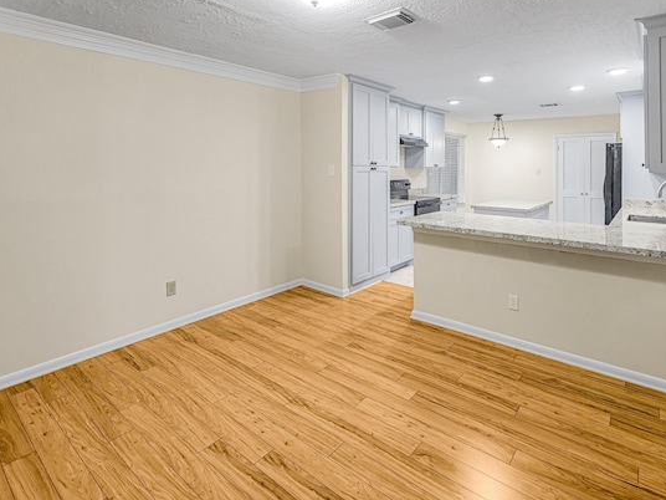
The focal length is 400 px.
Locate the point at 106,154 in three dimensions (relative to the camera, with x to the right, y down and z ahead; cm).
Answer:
(-169, -71, 313)

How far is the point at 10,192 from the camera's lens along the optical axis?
2730 mm

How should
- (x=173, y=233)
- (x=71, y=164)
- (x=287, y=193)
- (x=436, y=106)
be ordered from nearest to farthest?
1. (x=71, y=164)
2. (x=173, y=233)
3. (x=287, y=193)
4. (x=436, y=106)

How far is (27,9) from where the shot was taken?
2.55 m

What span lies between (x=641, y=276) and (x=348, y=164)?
2.80 m

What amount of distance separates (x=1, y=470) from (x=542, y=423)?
8.90ft

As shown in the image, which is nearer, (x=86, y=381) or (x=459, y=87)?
(x=86, y=381)

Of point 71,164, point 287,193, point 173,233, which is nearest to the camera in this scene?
point 71,164

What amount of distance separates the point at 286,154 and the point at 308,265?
1277mm

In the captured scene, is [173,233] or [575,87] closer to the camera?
[173,233]

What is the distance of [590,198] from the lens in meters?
6.90

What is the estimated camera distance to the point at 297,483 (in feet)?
6.00

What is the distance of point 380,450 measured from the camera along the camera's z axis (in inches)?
78.9

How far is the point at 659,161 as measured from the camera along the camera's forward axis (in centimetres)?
259

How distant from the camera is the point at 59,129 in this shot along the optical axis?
289cm

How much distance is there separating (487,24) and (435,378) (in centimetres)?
239

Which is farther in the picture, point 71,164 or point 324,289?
point 324,289

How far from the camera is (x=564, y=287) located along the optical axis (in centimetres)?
276

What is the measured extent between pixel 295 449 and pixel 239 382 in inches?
31.9

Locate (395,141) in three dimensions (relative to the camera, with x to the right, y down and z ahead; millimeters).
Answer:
(802, -1377, 5087)

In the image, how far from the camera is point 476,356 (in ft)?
9.70

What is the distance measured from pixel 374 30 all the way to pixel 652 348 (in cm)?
278

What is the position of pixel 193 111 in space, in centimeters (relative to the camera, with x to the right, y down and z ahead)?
(-122, -121, 362)
